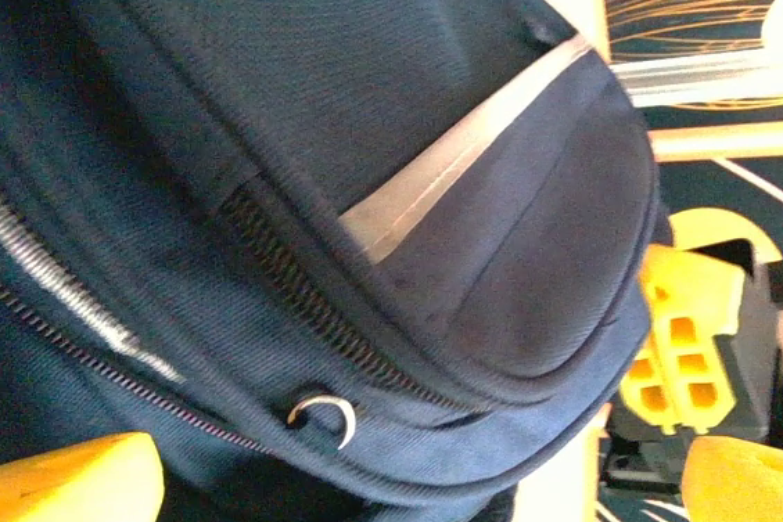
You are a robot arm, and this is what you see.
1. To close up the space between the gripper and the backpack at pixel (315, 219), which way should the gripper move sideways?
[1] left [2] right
[1]
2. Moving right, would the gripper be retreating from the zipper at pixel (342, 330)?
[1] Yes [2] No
[1]
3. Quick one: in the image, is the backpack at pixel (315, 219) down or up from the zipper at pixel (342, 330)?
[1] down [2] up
[2]
